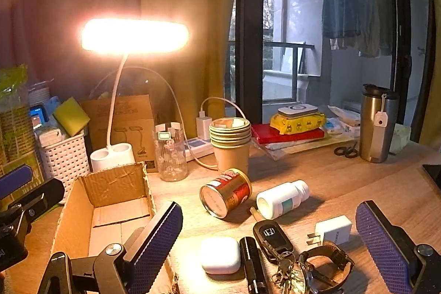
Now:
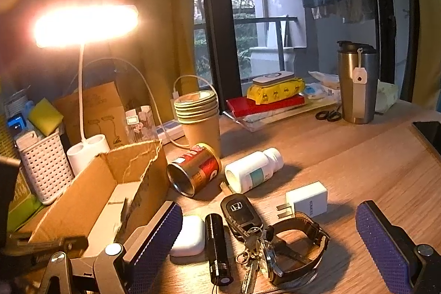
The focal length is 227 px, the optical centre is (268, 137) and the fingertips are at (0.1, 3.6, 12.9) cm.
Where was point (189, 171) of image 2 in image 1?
[225, 194]
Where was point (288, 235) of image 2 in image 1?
[315, 260]
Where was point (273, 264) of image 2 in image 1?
[310, 284]
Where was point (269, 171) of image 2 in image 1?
[297, 201]
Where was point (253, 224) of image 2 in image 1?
[286, 249]
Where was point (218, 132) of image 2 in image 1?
[247, 159]
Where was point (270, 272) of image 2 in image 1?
[306, 291]
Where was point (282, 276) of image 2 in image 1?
out of view
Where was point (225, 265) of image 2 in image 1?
[263, 284]
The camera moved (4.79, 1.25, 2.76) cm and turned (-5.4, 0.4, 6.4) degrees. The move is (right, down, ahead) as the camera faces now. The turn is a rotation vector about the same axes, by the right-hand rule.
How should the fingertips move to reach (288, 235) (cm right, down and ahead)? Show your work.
Match in image 1: (315, 260)
Lens distortion: too large to triangulate
Depth by eye ≈ 22.4 cm
Right of the camera ≈ 2.1 cm
Down from the camera ≈ 10.4 cm
Offset = (right, down, depth) - fingertips = (2.1, 10.4, 22.4) - (0.1, 3.6, 12.9) = (2.0, 6.8, 9.5) cm
Between the fingers? no
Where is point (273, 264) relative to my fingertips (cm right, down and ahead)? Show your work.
Match in image 1: (310, 284)
Lens distortion: too large to triangulate
Depth by eye ≈ 16.0 cm
Right of the camera ≈ 0.4 cm
Down from the camera ≈ 10.1 cm
Offset = (right, down, depth) - fingertips = (0.4, 10.1, 16.0) - (0.1, 3.6, 12.9) = (0.3, 6.5, 3.1) cm
Between the fingers? no
